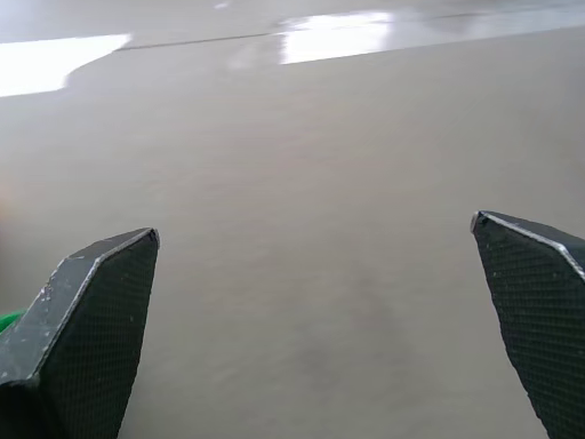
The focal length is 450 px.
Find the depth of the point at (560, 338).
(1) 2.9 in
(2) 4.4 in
(1) 2.9 in
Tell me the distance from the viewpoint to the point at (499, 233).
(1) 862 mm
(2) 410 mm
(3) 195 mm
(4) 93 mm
(4) 93 mm
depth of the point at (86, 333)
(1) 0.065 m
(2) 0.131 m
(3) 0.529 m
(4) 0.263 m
(1) 0.065 m
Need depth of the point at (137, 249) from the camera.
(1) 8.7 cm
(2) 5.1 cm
(1) 8.7 cm
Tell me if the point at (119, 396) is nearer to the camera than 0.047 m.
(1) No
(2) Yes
(1) No
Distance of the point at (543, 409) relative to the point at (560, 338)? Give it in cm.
1.4 cm
